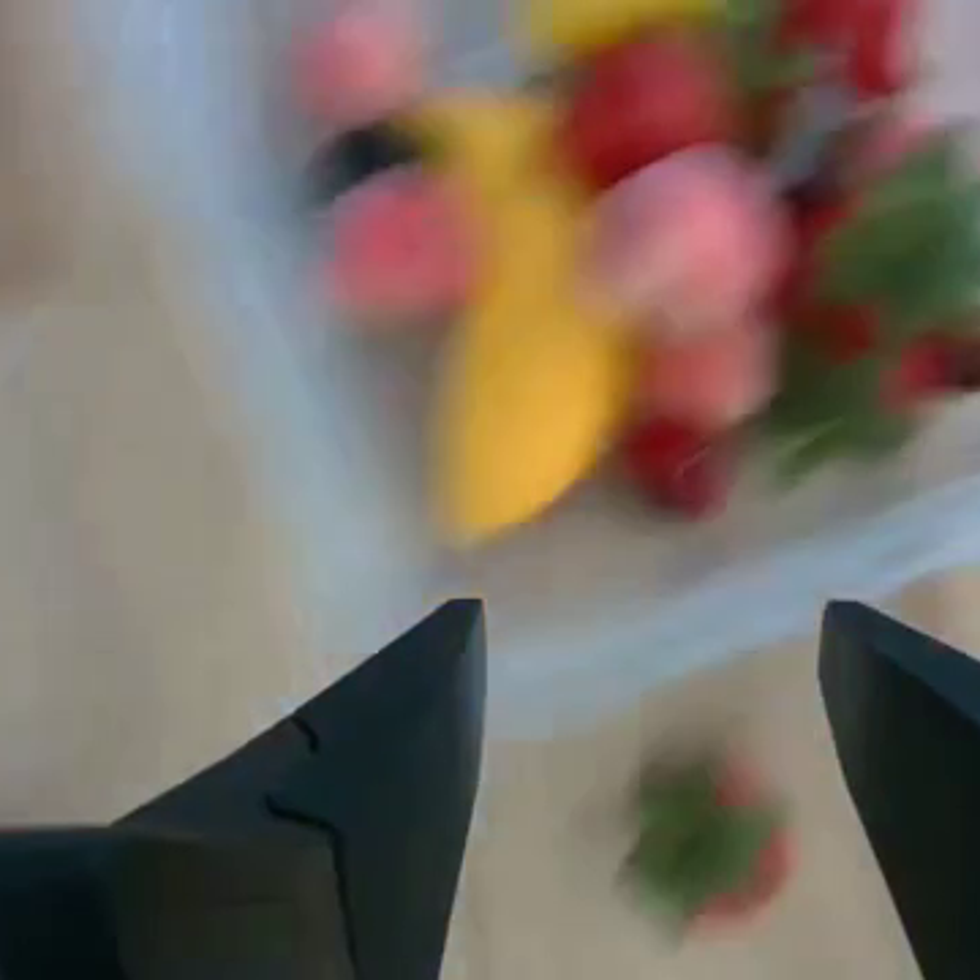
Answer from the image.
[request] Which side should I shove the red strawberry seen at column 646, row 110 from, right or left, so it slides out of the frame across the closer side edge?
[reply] left
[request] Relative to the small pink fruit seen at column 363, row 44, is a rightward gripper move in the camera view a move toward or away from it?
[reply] away from
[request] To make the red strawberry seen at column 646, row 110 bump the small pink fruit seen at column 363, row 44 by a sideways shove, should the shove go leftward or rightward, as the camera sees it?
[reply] leftward
